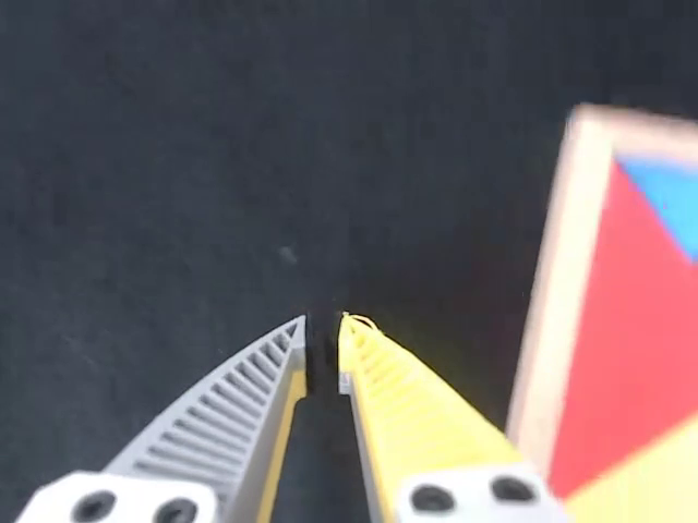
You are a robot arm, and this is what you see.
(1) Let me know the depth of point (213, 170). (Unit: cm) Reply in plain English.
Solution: From the viewpoint of this photo, point (213, 170) is 14.2cm away.
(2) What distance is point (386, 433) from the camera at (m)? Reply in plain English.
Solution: Along the camera's viewing axis, point (386, 433) is 0.091m out.
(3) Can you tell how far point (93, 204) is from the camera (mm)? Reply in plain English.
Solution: The range from the camera to point (93, 204) is 143mm.
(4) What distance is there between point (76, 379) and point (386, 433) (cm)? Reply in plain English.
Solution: The distance of point (76, 379) from point (386, 433) is about 9.7cm.
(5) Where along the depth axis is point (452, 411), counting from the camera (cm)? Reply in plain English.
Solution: In this image, the depth of point (452, 411) is roughly 9.5cm.
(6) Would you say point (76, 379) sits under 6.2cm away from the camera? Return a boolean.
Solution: False
